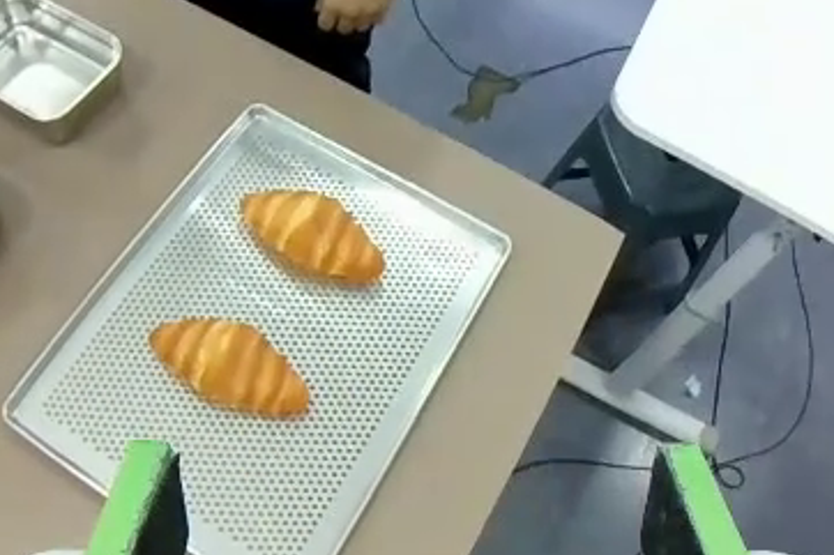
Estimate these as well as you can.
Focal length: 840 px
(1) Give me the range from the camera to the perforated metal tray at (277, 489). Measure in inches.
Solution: I'd say 26.1 inches.
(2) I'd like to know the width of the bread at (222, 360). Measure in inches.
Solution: It measures about 2.8 inches.
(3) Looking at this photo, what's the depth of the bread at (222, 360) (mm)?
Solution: It's about 667 millimeters away.
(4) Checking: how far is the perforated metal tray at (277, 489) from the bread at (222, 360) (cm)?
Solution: Roughly 11.7 centimeters in a straight line.
